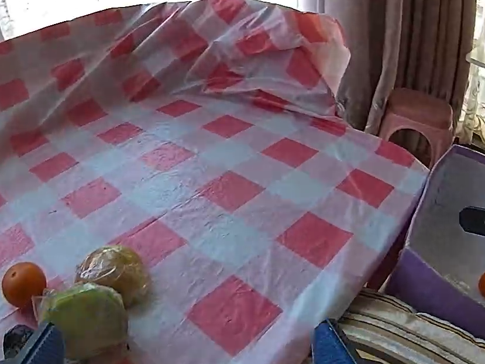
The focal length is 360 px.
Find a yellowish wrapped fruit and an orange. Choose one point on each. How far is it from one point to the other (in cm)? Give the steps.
Yellowish wrapped fruit: pixel (113, 274), depth ≈ 27.6 cm
Orange: pixel (24, 284), depth ≈ 27.7 cm
Offset in the image plane ≈ 7.9 cm
Depth offset = 27.7 - 27.6 = 0.1 cm
Distance = sqrt(offset in the image plane^2 + depth offset^2) = sqrt(7.9^2 + 0.1^2) = 7.9 cm
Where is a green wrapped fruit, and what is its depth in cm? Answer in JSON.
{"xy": [85, 320], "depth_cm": 23.2}
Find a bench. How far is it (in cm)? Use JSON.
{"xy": [417, 109], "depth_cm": 107.4}
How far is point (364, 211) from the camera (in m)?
0.347
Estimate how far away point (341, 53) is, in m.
0.506
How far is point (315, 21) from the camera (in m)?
0.468
